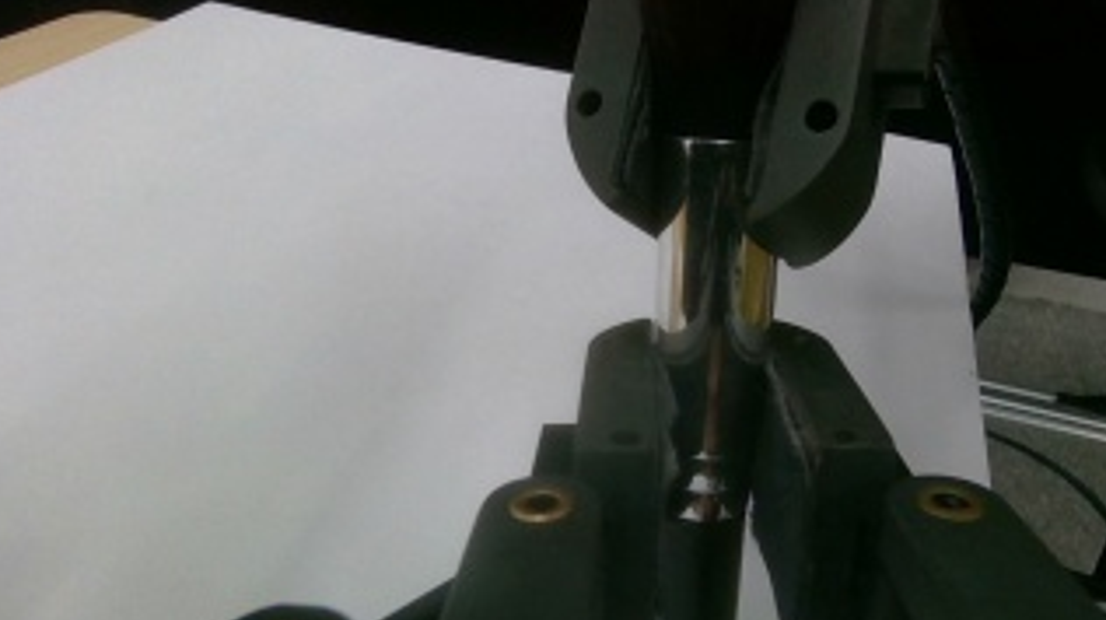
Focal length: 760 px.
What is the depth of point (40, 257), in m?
0.293
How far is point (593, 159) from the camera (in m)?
0.070
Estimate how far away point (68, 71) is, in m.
0.413
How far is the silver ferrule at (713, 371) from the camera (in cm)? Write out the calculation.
Real span ≈ 4.4 cm
Opposite edges: (710, 520), (719, 142)
Span in pixels = √((719 − 710)² + (520 − 142)²) = 378 px
Depth = focal length × real span / span in pixels = 760 × 4.4 / 378 = 8.8 cm
